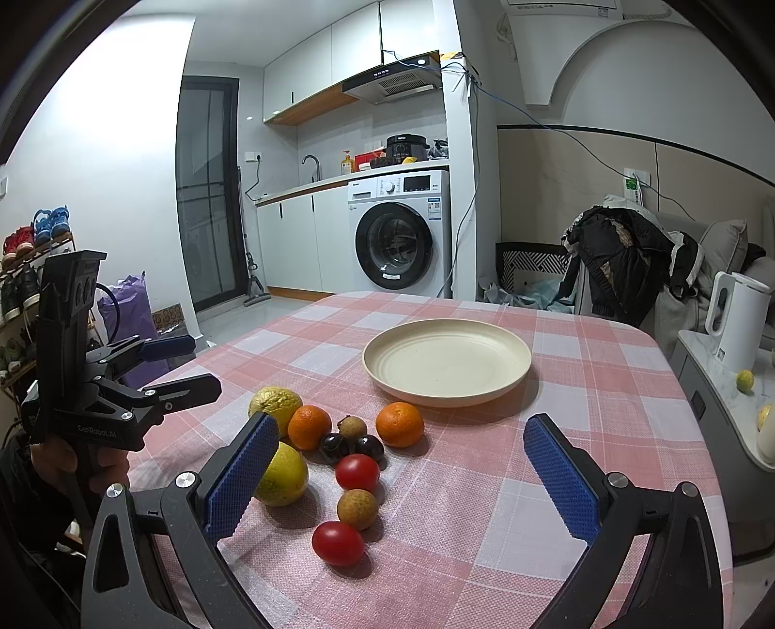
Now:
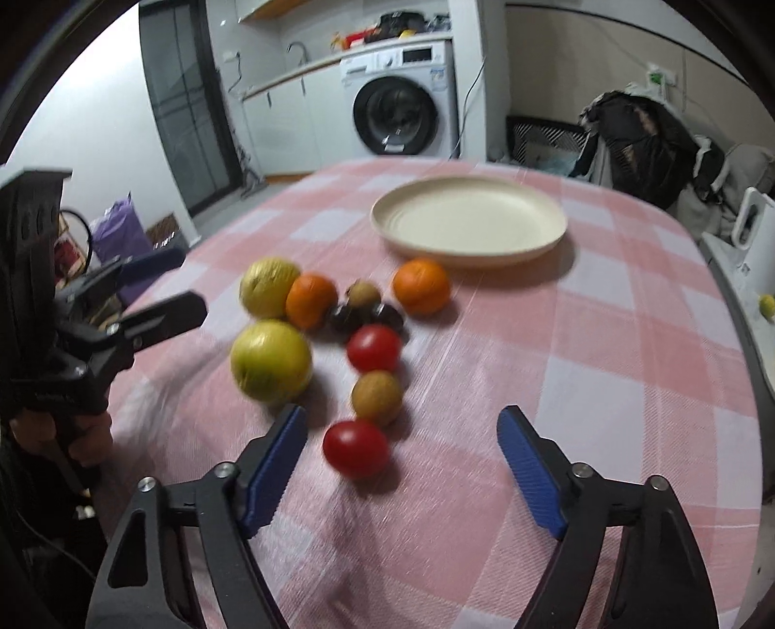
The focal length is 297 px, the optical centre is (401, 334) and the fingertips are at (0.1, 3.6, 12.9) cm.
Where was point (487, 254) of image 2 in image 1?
[457, 396]
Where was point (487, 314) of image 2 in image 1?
[453, 446]
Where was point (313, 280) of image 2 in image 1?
[311, 411]
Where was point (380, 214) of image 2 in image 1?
[371, 356]
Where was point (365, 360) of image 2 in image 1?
[349, 480]
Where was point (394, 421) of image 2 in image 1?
[369, 527]
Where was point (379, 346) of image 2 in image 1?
[361, 471]
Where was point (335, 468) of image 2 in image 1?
[320, 557]
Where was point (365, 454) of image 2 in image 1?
[345, 547]
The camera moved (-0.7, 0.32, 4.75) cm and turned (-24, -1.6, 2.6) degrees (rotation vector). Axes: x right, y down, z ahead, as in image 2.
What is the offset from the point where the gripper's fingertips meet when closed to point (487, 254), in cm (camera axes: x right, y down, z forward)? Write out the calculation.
Match in image 1: (457, 396)
Lens distortion: too large to triangulate
Depth by eye ≈ 19.5 cm
Right of the camera ≈ 5.9 cm
Down from the camera ≈ -5.6 cm
From the fingertips = (right, down, depth) - fingertips = (5.9, -5.6, 19.5) - (0.1, 3.6, 12.9) = (5.8, -9.2, 6.6) cm
Between the fingers? no
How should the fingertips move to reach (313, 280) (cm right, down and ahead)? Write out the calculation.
Match in image 1: (311, 411)
Lens distortion: too large to triangulate
Depth by eye ≈ 18.3 cm
Right of the camera ≈ -5.7 cm
Down from the camera ≈ -3.5 cm
From the fingertips = (right, down, depth) - fingertips = (-5.7, -3.5, 18.3) - (0.1, 3.6, 12.9) = (-5.8, -7.1, 5.4) cm
Between the fingers? no
